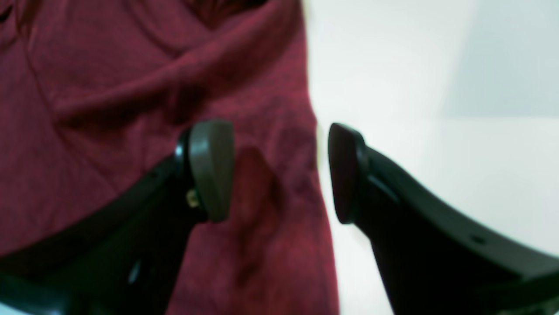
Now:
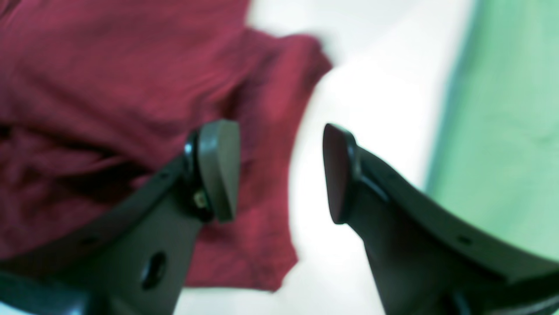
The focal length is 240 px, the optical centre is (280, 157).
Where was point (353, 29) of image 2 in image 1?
out of view
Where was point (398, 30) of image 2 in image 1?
out of view
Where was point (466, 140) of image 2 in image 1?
out of view
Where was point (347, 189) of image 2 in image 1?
on the gripper
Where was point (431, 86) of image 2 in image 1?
out of view
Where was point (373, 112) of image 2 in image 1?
out of view
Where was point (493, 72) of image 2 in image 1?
out of view
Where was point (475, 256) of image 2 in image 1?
on the gripper
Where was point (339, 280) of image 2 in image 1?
out of view
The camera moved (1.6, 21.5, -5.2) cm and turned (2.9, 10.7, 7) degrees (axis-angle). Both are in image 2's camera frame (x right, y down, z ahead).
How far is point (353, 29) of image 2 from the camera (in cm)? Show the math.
Same point in image 1: out of view, so can't triangulate
Estimated depth ~ 20.1 cm
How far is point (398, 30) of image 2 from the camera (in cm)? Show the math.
Same point in image 1: out of view, so can't triangulate
Estimated depth ~ 21.1 cm
